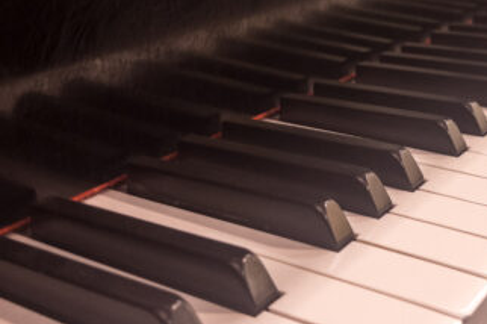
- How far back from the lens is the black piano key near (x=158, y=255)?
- That's 38.5 cm.
